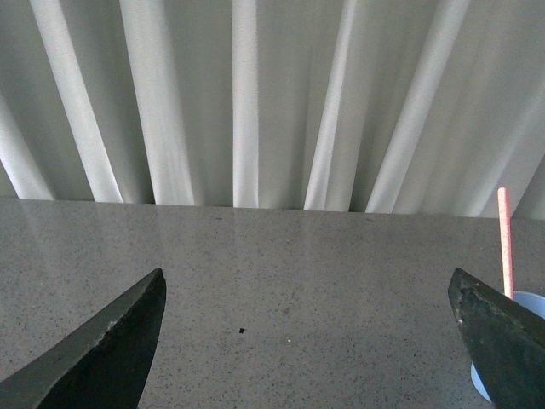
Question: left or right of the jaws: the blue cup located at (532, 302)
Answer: right

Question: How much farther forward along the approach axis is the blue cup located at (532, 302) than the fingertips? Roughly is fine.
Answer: 16cm

